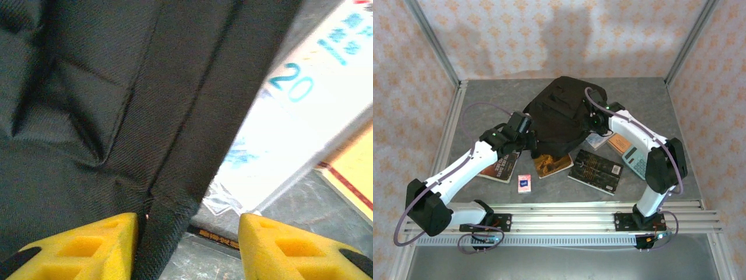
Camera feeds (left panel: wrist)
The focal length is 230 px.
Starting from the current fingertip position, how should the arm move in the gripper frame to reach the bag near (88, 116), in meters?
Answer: left: 0.071 metres; up: 0.016 metres; forward: 0.081 metres
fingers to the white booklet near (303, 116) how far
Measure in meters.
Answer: 0.143 metres
